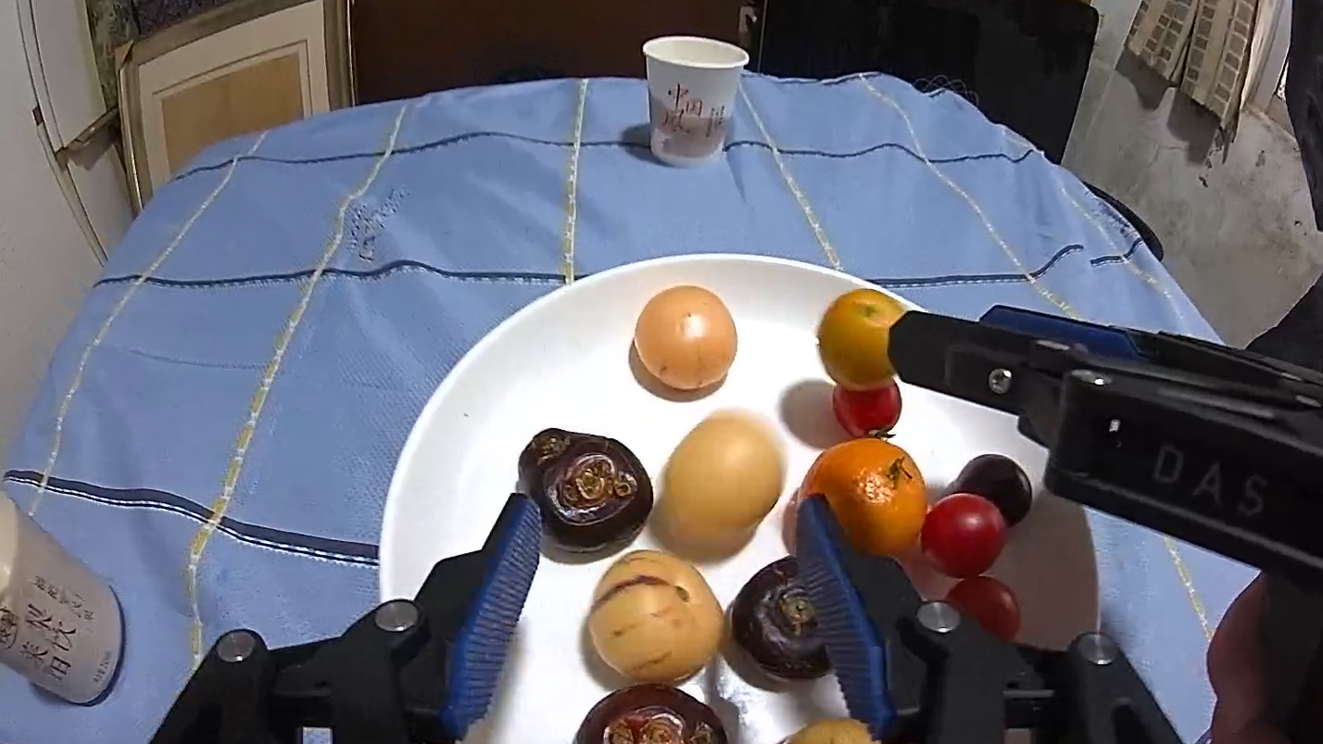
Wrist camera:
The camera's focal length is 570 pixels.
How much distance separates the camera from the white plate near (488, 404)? 205 mm
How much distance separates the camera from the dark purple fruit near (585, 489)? 181 mm
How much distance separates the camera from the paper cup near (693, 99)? 351 mm
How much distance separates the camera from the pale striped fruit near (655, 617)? 144 mm
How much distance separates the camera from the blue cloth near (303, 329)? 258 mm
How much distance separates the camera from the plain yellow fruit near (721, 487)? 171 mm
